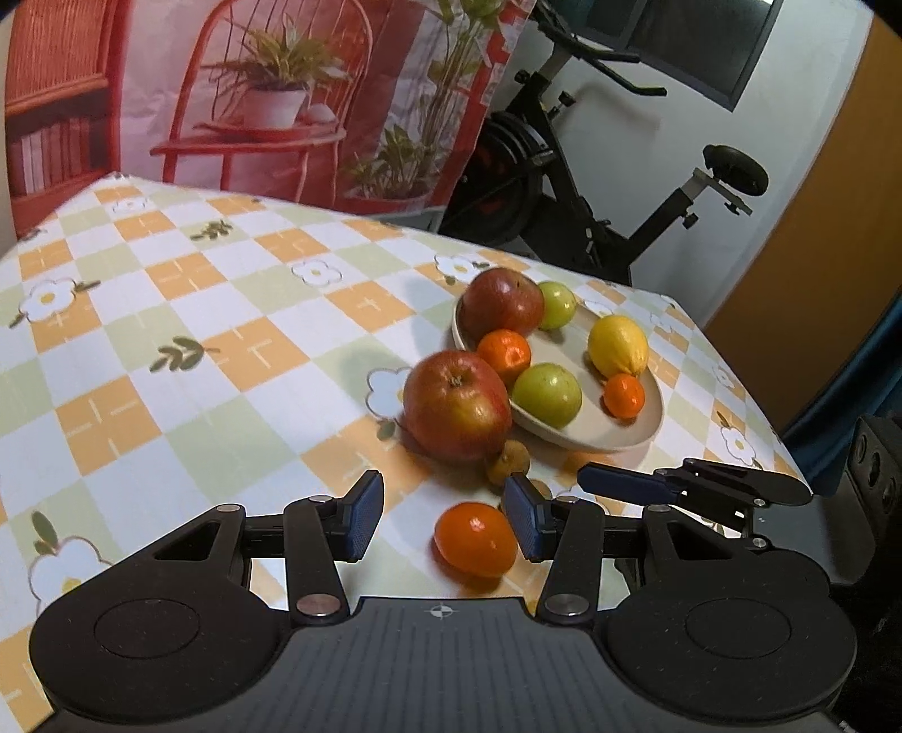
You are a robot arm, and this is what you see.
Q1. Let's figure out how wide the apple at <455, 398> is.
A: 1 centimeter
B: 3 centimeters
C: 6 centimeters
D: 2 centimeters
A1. C

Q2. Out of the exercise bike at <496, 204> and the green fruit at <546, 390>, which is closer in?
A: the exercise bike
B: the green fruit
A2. B

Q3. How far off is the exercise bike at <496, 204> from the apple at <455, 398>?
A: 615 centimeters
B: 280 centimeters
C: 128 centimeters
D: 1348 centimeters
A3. C

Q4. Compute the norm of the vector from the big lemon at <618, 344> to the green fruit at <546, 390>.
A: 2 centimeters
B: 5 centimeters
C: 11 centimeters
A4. C

